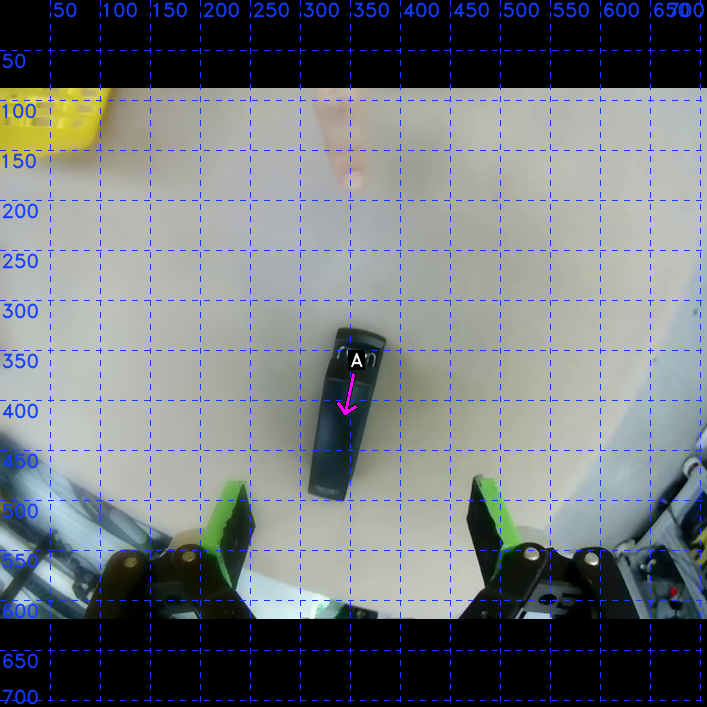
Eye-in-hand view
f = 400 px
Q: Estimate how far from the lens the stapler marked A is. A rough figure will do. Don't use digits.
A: Twenty-three centimetres.
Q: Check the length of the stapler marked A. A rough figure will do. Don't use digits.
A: Twelve centimetres.
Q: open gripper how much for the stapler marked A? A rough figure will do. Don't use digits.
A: Three centimetres.
